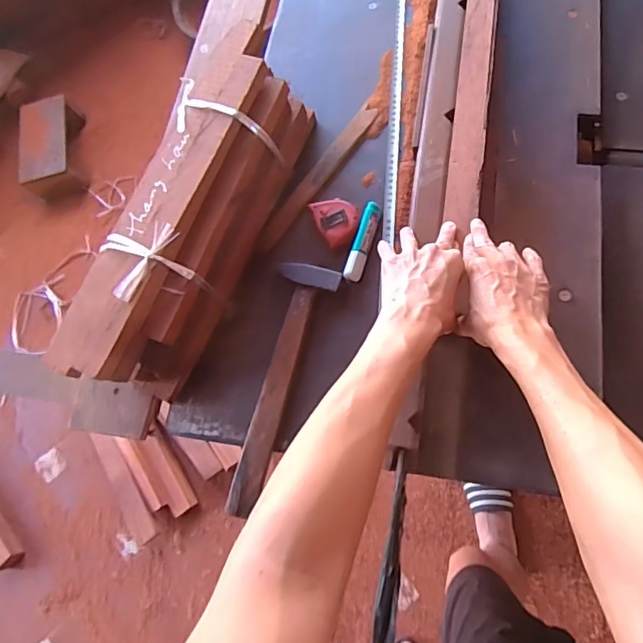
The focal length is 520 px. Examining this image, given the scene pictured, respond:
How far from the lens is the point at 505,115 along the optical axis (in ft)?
2.198

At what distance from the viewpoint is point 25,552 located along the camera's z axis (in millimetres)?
1441

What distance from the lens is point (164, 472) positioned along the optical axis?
1.385 metres

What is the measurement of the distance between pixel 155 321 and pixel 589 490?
453 mm

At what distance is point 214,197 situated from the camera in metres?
0.605

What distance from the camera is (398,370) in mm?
424

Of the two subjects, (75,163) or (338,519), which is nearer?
(338,519)

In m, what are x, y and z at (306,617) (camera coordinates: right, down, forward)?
(-0.006, 0.153, 0.298)

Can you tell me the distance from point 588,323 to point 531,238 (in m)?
0.122

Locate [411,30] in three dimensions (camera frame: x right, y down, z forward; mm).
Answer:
(137, -445, 725)

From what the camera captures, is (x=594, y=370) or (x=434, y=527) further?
(x=434, y=527)

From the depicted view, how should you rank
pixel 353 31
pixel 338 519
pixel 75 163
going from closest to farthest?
pixel 338 519, pixel 353 31, pixel 75 163

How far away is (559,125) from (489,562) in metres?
0.657

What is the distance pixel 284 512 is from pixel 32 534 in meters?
1.376

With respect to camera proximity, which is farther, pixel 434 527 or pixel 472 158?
pixel 434 527

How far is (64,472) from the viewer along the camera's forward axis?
58.43 inches

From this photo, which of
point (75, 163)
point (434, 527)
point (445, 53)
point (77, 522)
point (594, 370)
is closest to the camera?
point (594, 370)

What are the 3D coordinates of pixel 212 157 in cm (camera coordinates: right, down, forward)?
(-12.5, -19.4, 59.9)

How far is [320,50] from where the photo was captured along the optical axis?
760 mm

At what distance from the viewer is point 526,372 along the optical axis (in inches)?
16.64

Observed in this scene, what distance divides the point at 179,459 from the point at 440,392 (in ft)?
3.127

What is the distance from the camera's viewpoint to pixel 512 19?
2.299 ft

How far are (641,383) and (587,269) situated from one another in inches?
5.91
